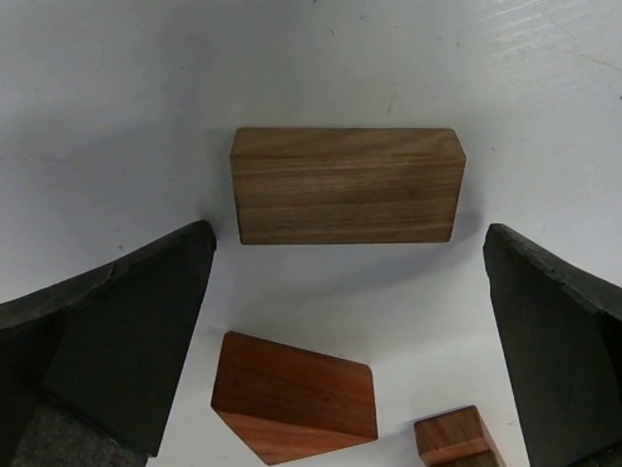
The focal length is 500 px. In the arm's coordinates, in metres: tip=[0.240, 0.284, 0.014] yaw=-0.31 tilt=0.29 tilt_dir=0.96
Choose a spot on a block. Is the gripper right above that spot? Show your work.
Block: at (310, 186)
Spot straight below the gripper: (345, 223)
Error right in the picture ≈ -0.008 m
Error up in the picture ≈ 0.026 m
Picture right, in the arm's axes = (cos(yaw), sin(yaw)) = (cos(-0.31), sin(-0.31)) = (0.952, -0.305)
Picture up, in the arm's axes = (-sin(yaw), cos(yaw)) = (0.305, 0.952)
Move = error right × picture right + error up × picture up = -0.008 × (0.952, -0.305) + 0.026 × (0.305, 0.952) = (0.000, 0.027) m
Goal = tip + move = (0.240, 0.284) + (0.000, 0.027) = (0.240, 0.311) m
Distance to move = √(0.000² + 0.027²) = 0.027 m
Lined up (within 0.02 m)? 0.027 ≥ 0.02, so no
